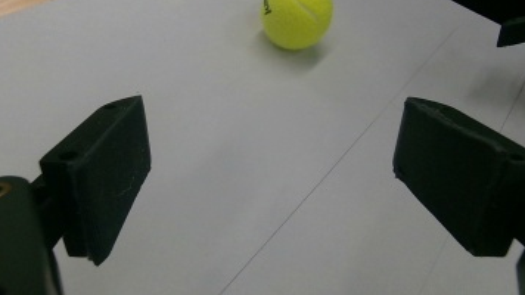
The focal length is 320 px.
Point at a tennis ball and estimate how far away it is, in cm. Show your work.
Location: (297, 9)
Endpoints: (261, 11), (332, 11)
Apparent size = 332 - 261 = 71 px
Actual size ≈ 6.2 cm
Distance = focal length * actual size / apparent size = 320 * 6.2 / 71 = 27.9 cm
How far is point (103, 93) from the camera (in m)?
0.249
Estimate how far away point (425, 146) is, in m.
0.089
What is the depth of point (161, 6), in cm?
32.4
